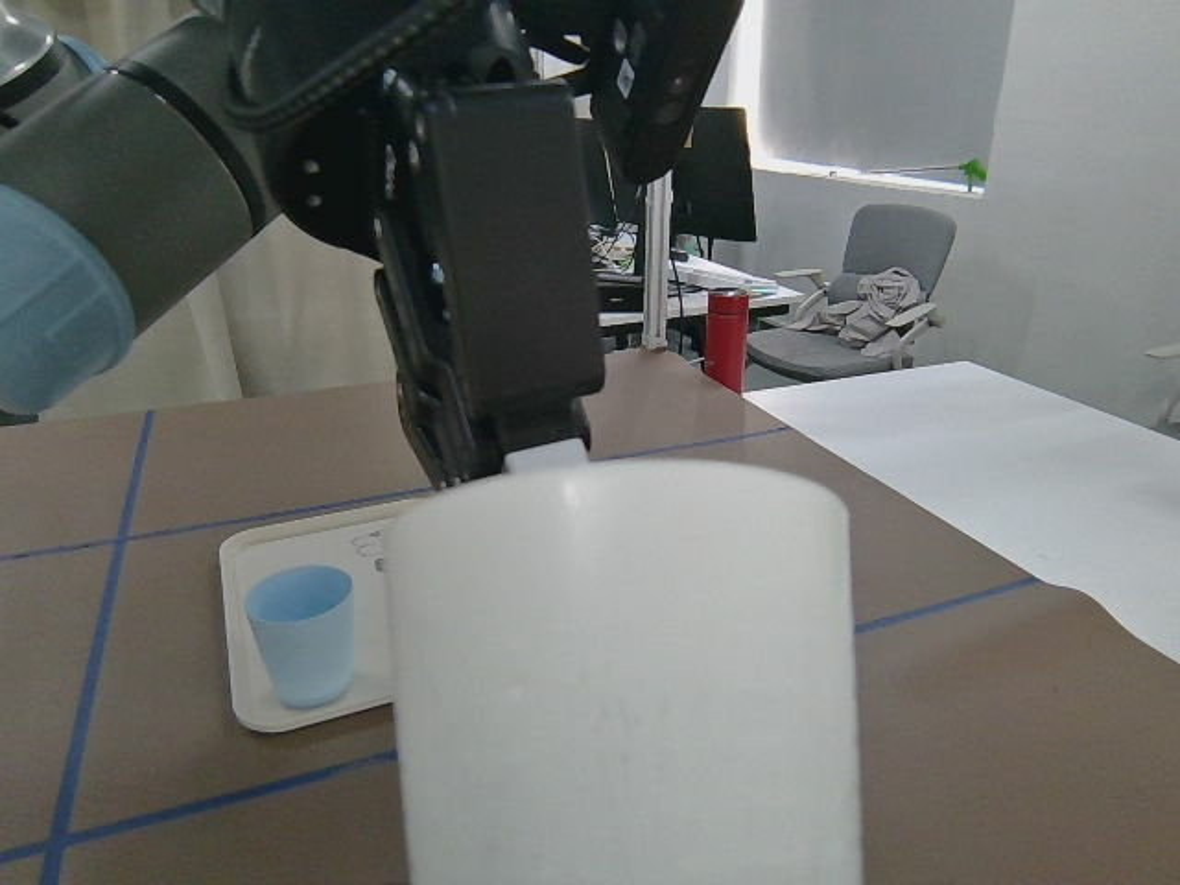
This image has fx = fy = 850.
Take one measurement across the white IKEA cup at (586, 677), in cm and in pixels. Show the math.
True size ≈ 9.0 cm
Endpoints: (393, 685), (852, 668)
Apparent size = √((852 - 393)² + (685 - 668)²) = 459 px
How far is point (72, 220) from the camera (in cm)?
26.7
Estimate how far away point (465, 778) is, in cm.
15.2
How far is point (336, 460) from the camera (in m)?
1.04
